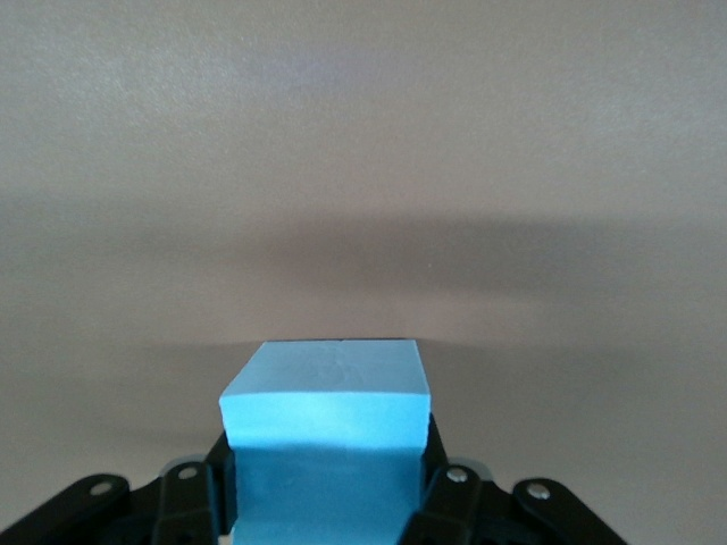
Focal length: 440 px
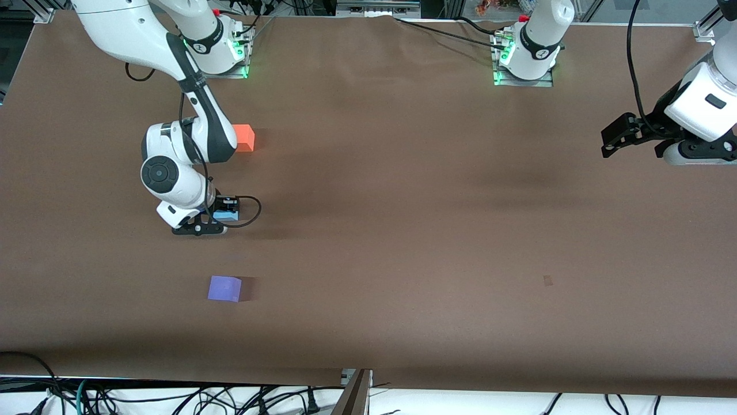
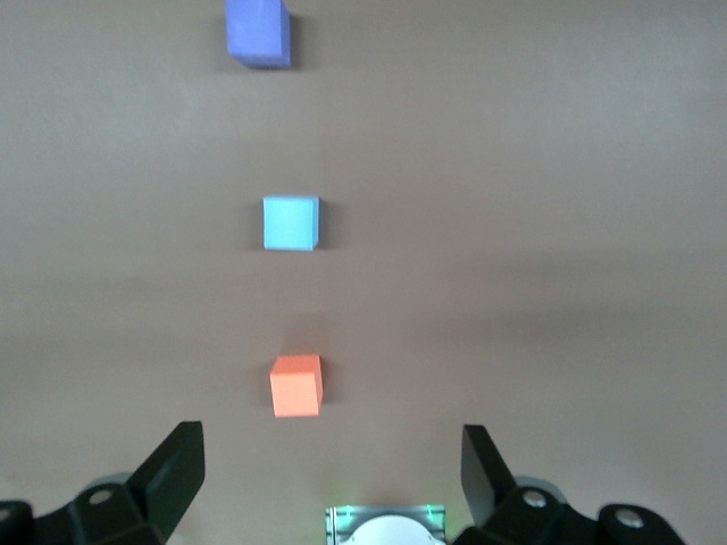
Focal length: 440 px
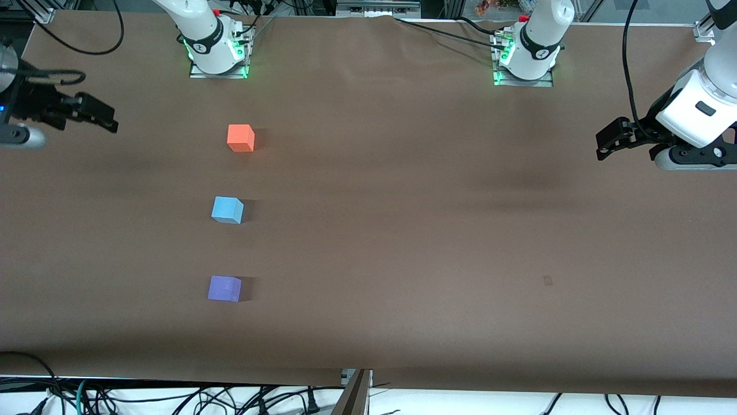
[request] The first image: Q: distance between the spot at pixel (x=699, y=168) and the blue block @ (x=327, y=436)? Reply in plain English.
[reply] Approximately 170 millimetres.
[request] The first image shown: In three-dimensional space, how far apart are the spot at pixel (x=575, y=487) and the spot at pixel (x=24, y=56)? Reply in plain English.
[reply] The distance is about 279 millimetres.
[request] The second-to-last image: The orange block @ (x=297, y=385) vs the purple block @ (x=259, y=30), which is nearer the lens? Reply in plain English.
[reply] The purple block is nearer the lens.
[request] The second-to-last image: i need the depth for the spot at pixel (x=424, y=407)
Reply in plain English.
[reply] Estimated at 664 millimetres.
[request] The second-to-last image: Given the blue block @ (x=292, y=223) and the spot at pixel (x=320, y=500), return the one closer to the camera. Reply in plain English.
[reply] The closer one is the blue block @ (x=292, y=223).
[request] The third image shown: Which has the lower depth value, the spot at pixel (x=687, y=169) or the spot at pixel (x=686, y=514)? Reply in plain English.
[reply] The spot at pixel (x=687, y=169), it seems.
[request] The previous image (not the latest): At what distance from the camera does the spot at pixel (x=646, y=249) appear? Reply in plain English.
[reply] Estimated at 603 millimetres.
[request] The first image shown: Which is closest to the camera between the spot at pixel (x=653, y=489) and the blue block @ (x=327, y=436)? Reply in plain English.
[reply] The closer one is the blue block @ (x=327, y=436).
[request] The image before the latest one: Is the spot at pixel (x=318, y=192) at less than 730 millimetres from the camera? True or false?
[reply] True
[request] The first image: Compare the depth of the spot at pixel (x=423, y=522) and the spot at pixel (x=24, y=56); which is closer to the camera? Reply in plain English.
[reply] The spot at pixel (x=423, y=522), by the look of it.
